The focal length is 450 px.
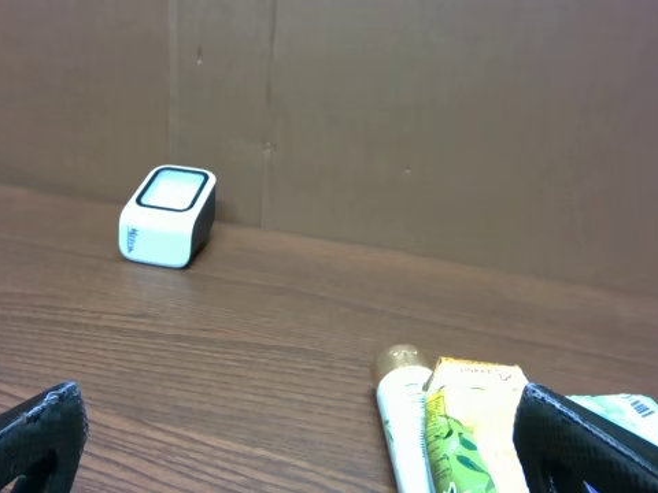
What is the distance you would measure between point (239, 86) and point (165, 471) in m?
0.463

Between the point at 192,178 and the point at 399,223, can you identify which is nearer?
the point at 192,178

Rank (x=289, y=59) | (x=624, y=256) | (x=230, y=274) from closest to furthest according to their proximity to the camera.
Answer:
(x=230, y=274)
(x=289, y=59)
(x=624, y=256)

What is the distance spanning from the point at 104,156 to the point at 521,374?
62.2cm

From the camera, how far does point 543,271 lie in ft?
2.016

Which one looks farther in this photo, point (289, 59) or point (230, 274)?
point (289, 59)

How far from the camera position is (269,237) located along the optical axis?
62.4 centimetres

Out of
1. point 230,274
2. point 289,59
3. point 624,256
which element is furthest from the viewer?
point 624,256

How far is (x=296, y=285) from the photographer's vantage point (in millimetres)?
514

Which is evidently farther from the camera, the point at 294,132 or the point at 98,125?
the point at 98,125

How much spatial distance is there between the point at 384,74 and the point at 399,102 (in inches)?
1.49

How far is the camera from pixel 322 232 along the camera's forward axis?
0.640 metres

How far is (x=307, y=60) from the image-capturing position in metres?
0.551

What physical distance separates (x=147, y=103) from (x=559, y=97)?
52.6 centimetres

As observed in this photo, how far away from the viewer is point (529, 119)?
542 mm

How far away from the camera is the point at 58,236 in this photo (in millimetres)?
549

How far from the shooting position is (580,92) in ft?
1.719

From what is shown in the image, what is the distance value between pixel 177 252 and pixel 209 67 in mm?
252

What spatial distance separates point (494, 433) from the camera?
10.14 inches

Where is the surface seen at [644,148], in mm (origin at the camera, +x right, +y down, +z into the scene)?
(365, -114, 538)

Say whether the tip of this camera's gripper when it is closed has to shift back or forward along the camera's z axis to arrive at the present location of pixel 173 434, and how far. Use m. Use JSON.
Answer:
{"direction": "forward", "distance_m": 0.209}

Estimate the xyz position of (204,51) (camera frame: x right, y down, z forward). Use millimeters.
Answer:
(-161, -253, 564)

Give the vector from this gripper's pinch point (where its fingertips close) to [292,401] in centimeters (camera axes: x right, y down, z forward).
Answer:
(-2.2, 8.8, 25.5)

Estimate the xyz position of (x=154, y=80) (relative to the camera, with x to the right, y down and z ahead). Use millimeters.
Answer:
(-239, -228, 589)

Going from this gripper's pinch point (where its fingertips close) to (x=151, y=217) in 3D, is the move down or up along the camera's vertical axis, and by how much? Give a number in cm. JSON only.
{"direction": "up", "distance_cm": 6.8}

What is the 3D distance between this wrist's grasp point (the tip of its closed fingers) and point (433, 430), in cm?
19.7

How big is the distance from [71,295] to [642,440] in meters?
0.482
